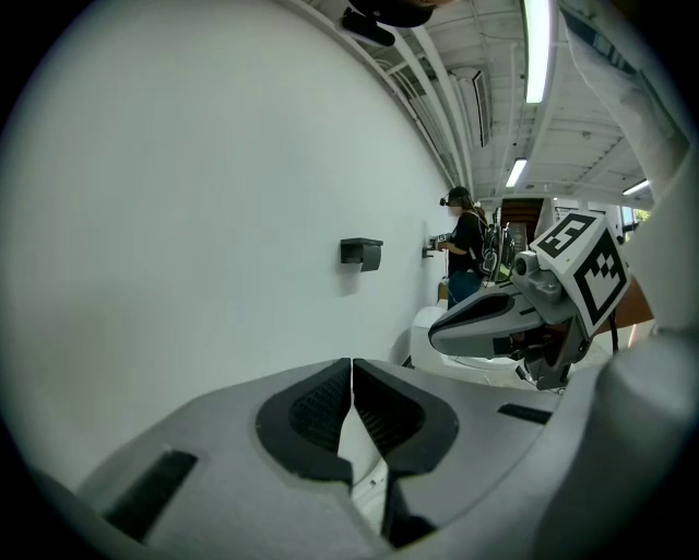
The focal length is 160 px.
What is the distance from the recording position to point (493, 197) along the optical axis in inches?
129.93

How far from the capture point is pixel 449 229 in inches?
110.93

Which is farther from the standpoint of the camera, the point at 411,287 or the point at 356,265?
the point at 411,287

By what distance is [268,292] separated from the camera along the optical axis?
463mm

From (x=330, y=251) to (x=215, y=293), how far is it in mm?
417

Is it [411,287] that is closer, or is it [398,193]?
[398,193]

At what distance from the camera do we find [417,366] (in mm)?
1046

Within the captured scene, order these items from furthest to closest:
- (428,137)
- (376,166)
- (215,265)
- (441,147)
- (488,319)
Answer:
(441,147) > (428,137) > (376,166) > (215,265) > (488,319)

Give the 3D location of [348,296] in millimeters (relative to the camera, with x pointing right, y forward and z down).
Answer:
(0, 745, 79)

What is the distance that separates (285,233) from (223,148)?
309 millimetres

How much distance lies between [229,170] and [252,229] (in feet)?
0.582

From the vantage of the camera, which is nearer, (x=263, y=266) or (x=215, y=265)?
(x=215, y=265)

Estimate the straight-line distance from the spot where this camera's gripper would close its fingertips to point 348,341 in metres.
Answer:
0.707

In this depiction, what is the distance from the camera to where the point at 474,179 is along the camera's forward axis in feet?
9.853

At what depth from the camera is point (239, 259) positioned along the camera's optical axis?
1.295 feet

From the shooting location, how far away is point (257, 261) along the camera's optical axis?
0.432 meters

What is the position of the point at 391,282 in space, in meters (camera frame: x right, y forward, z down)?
(0.277, 1.052, 0.021)

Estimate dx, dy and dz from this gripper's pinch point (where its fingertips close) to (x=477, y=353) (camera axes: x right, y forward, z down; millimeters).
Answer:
(100, 1, 9)

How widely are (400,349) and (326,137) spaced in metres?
1.487

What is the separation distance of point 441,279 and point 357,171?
2186 mm

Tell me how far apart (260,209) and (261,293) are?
0.244 m

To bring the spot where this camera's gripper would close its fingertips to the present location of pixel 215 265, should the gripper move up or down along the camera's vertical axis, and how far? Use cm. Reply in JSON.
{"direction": "up", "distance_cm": 8.9}

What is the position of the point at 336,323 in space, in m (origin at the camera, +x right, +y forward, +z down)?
(-0.052, 0.697, 0.188)

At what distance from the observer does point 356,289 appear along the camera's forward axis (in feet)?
2.557

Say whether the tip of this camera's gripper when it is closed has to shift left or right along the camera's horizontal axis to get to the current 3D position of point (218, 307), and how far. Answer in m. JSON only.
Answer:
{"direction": "left", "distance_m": 0.343}

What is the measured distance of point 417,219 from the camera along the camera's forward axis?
54.25 inches

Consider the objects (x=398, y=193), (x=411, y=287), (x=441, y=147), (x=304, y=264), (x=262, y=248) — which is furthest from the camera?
(x=441, y=147)
